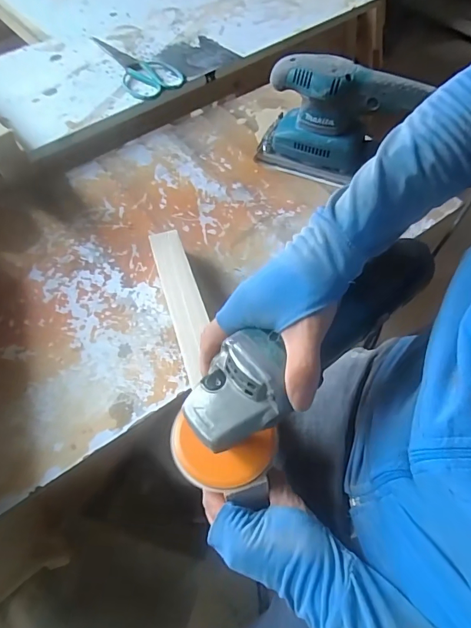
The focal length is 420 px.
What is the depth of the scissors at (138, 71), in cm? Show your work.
Edge pixels: (93, 40), (183, 74)
Actual size across the view ≈ 17.8 cm
Size in the image = sqrt((183 - 93)^2 + (74 - 40)^2) = 96 px
Distance from the camera = focal length * actual size / size in the image = 420 * 17.8 / 96 = 77.9 cm
